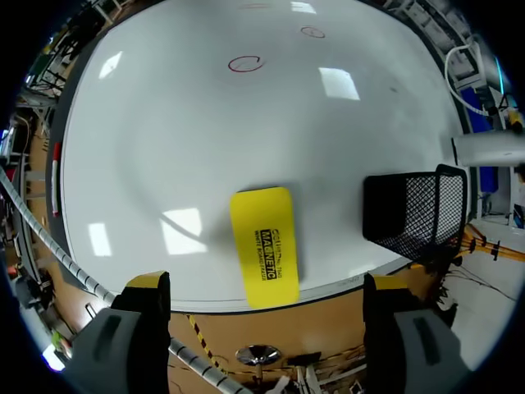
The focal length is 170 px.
- distance camera to the yellow eraser at (261, 213): 13.6 centimeters
- object width the yellow eraser at (261, 213): 4.7 centimeters
